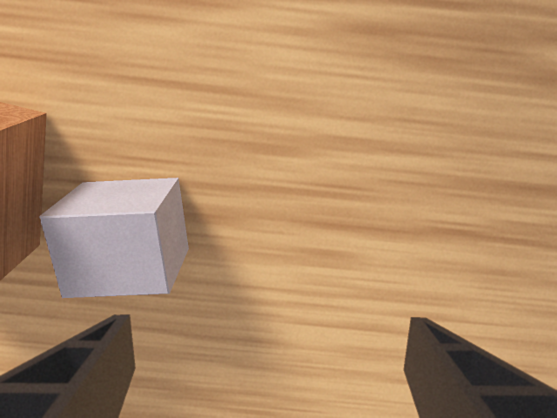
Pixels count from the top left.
The block near [117, 238] or the surface at [207, 292]: which one is farther away from the camera? Answer in a sentence. Checking the block near [117, 238] against the surface at [207, 292], the farther from the camera turns out to be the surface at [207, 292].
The surface at [440, 285] nearer to the lens than the surface at [405, 82]? Return a boolean. False
Could you estimate how far the surface at [473, 178] is from the camera? Answer in a sentence. The surface at [473, 178] has a depth from the camera of 19.0 centimeters.
Judging from the image, how far is the block near [117, 238] from the surface at [381, 383]? Answer in a sentence. As the crow flies, the block near [117, 238] to the surface at [381, 383] is 15.4 centimeters.
I'd like to know which is nearer the camera: the surface at [381, 383] or the surface at [58, 62]. Answer in a sentence. Weighing the surface at [381, 383] against the surface at [58, 62] for camera distance, the nearer is the surface at [58, 62].
Can you tell how far the surface at [240, 37] is from the camera? Answer in a sentence. From where the picture was taken, the surface at [240, 37] is about 17.0 centimeters away.
Length of the straight line joining the surface at [207, 292] and the surface at [440, 285]? Answer in a sentence. Measured in 3D, the distance from the surface at [207, 292] to the surface at [440, 285] is 10.9 centimeters.
